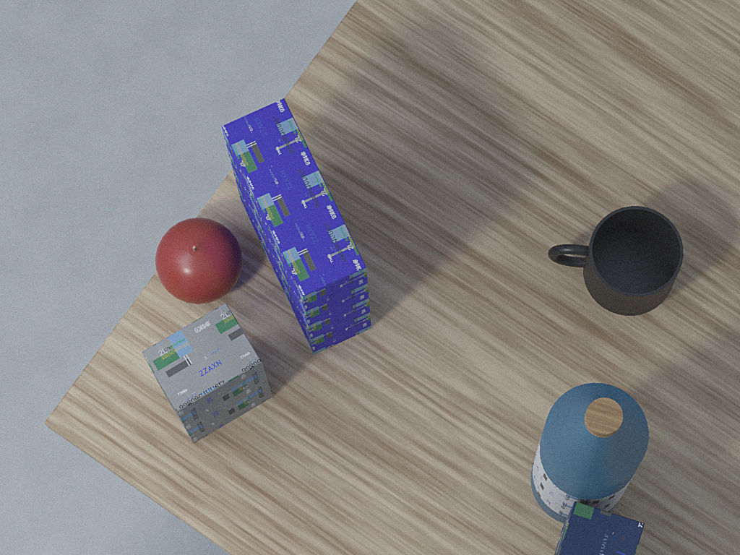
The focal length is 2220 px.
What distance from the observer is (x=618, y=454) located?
6.033ft

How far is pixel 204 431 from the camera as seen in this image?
2.094m

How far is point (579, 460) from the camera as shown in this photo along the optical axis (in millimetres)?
1846

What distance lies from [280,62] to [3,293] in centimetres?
48.4

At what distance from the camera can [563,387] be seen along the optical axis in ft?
6.962

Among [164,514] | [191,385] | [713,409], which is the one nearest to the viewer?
[191,385]

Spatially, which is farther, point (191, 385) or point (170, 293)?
point (170, 293)

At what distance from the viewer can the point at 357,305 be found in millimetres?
2030

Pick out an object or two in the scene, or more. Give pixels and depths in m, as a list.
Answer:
- mug (627, 260): 2.149 m
- bottle (588, 449): 1.832 m

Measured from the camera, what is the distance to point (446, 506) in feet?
6.875

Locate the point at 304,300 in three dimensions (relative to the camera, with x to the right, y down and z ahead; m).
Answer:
(-0.057, 0.020, 1.928)

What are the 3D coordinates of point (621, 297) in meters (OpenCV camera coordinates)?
(0.235, 0.019, 2.078)

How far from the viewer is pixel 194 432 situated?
2.075 metres

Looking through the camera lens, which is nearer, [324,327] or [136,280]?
[324,327]

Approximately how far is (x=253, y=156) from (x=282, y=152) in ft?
0.084

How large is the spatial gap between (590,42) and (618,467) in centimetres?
53.2

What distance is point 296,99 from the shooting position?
2.201 m

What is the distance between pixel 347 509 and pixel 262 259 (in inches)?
10.21
